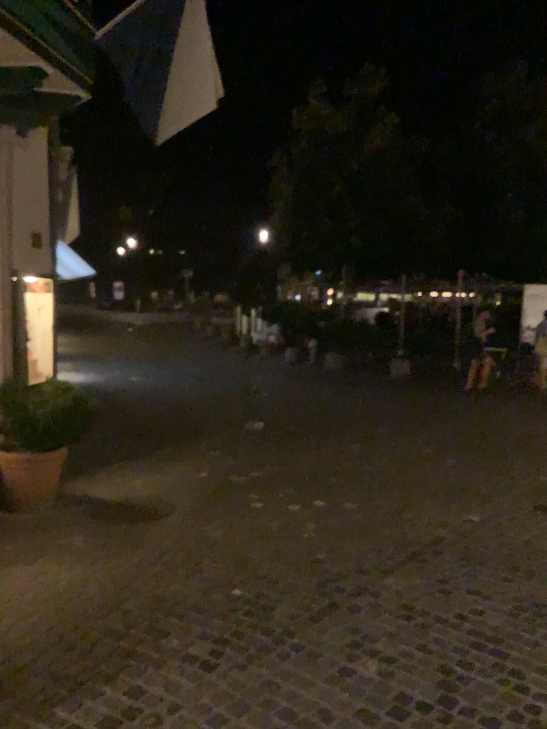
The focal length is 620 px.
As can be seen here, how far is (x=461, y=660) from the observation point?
288 centimetres

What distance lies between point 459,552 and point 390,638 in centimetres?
132

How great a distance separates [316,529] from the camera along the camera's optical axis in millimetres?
4543

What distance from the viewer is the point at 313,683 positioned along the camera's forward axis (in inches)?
105

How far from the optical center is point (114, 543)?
419 cm

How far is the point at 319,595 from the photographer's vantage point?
3.49 m

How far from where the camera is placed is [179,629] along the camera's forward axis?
10.1ft

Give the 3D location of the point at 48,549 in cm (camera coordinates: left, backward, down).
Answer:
(148, -405, 127)

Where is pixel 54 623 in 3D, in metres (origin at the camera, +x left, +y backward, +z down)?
(1.10, -3.11, 1.35)

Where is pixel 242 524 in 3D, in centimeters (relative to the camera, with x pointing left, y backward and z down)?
(23, -464, 126)

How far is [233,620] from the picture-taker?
3.17 metres

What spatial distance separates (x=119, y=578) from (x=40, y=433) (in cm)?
151

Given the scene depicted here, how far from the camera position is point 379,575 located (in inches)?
149

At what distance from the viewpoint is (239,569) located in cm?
381
